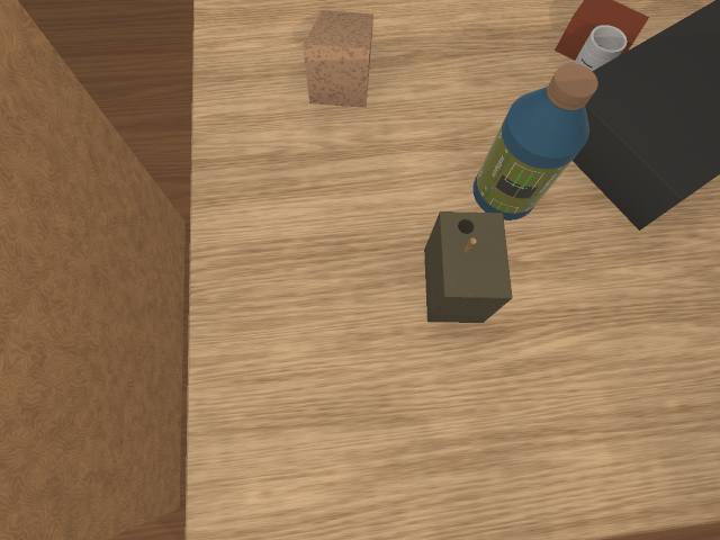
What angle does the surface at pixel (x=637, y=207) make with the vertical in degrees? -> 0 deg
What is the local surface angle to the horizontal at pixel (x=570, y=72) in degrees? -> 0 deg
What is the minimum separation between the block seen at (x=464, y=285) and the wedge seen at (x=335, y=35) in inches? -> 6.9 in
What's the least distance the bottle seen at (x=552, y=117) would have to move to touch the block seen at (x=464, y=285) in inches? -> 1.6 in
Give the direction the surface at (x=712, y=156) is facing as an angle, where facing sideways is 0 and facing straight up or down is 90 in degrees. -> 90 deg
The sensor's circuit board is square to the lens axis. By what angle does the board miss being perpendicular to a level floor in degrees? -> 69 deg
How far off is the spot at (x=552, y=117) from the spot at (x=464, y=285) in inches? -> 5.4 in
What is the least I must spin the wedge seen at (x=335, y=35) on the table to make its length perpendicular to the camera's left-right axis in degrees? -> 0 deg
